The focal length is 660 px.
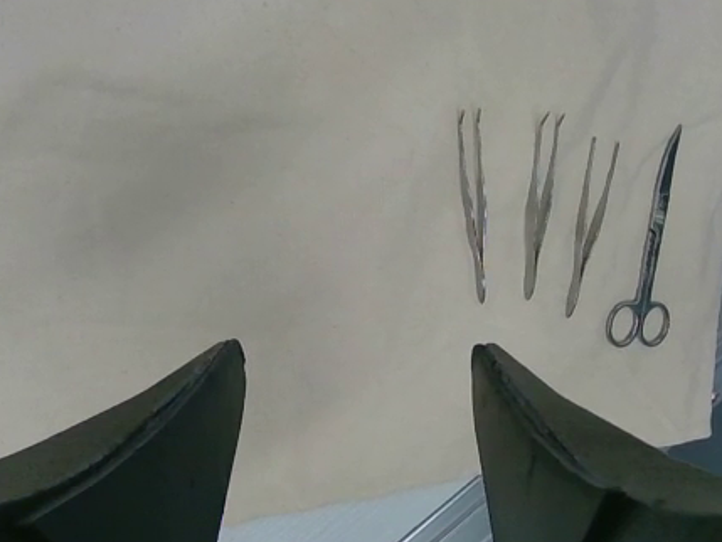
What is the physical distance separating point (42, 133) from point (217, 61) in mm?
75

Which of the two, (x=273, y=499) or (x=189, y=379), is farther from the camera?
(x=273, y=499)

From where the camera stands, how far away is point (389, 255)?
0.33 m

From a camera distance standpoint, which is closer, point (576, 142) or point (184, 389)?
point (184, 389)

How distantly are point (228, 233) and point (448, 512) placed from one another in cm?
20.7

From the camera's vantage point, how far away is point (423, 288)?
33.8 centimetres

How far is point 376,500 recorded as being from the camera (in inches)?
14.01

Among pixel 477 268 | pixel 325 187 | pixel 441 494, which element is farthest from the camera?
pixel 441 494

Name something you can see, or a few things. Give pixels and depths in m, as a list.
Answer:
- scissors (650, 263): 0.398 m

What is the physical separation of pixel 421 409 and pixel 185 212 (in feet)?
0.52

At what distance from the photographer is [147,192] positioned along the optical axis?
0.915 ft

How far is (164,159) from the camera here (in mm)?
279

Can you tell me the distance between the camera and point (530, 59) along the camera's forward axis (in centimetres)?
33.9

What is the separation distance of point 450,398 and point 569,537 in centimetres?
28.8

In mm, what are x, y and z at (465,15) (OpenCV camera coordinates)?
(51, -124, 320)

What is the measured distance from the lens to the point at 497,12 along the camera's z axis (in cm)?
32.6

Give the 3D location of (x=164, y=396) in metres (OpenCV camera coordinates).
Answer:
(-0.032, 0.020, 0.107)

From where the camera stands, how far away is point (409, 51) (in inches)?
12.30
